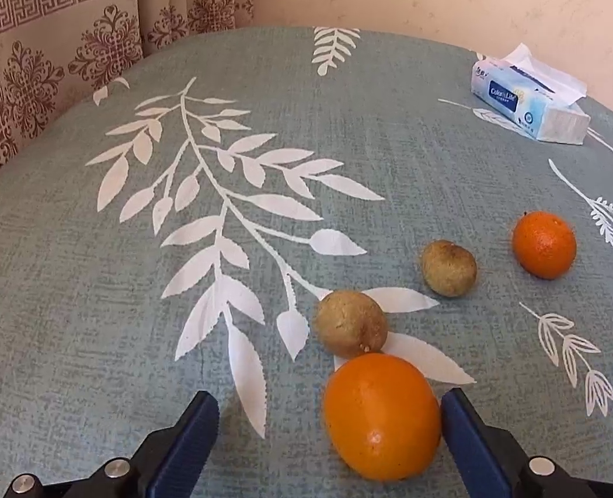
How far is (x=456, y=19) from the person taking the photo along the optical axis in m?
0.880

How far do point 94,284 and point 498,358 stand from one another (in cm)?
19.8

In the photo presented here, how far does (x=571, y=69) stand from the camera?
2.893ft

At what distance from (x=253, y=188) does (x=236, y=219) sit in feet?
0.098

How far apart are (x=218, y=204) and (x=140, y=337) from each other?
0.307 feet

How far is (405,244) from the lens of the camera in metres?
0.188

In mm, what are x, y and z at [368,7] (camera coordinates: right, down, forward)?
(171, -745, 905)

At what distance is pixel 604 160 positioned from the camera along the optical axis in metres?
0.304

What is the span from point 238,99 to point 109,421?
0.283m

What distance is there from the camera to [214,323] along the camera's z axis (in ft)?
0.490

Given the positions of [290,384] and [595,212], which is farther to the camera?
[595,212]

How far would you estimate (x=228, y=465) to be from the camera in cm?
10.5

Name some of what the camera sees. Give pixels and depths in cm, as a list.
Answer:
- tablecloth (275, 119): 27.9 cm
- small orange (544, 244): 16.1 cm
- brown fruit (351, 323): 12.7 cm

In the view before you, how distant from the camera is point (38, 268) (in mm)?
161

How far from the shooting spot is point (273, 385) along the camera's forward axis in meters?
0.131

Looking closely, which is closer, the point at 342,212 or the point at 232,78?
the point at 342,212

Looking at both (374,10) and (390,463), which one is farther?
(374,10)

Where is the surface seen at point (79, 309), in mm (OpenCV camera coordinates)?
(-111, 25, 148)
